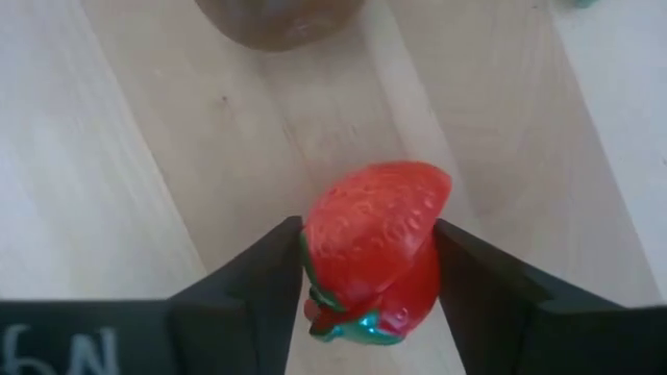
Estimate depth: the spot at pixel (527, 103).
about 10.7 centimetres
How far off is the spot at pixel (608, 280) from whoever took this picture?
about 11.0 centimetres
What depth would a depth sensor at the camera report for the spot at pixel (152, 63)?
about 10.7 centimetres
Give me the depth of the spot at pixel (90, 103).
about 10.8 centimetres
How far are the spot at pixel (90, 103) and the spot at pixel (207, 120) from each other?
about 3.9 centimetres
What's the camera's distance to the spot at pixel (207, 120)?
about 10.8 centimetres
